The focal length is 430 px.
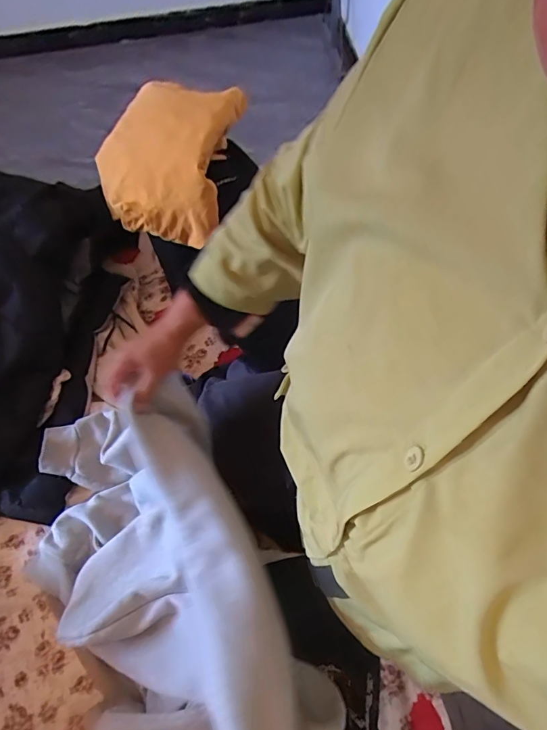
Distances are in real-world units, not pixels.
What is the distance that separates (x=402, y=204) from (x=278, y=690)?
43.7 cm

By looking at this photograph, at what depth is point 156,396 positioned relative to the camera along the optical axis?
566 mm

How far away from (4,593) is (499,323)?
0.902 metres

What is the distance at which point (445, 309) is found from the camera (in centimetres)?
19.5

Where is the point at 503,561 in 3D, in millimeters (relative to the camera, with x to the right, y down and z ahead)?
(96, 82, 166)

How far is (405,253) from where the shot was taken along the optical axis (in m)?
0.213

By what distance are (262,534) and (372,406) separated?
0.618 m

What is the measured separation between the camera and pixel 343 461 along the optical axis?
0.257 m

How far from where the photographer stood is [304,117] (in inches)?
95.24

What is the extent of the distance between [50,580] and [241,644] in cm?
46.2

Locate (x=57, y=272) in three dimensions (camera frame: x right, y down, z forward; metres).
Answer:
(-0.453, -0.187, 0.972)

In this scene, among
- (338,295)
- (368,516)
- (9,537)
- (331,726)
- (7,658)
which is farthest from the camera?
(9,537)

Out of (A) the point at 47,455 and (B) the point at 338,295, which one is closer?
(B) the point at 338,295

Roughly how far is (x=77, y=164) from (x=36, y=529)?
206.7cm

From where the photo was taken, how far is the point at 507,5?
0.616 feet

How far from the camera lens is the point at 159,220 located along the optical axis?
87.8cm

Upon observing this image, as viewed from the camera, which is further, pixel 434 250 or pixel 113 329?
pixel 113 329

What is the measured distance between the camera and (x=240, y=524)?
0.519 m

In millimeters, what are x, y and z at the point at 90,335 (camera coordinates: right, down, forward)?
(-394, -56, 973)

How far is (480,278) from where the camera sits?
0.181 m

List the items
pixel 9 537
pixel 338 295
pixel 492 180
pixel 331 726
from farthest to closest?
pixel 9 537
pixel 331 726
pixel 338 295
pixel 492 180

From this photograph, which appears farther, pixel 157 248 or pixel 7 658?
pixel 157 248

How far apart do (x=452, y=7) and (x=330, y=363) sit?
175mm
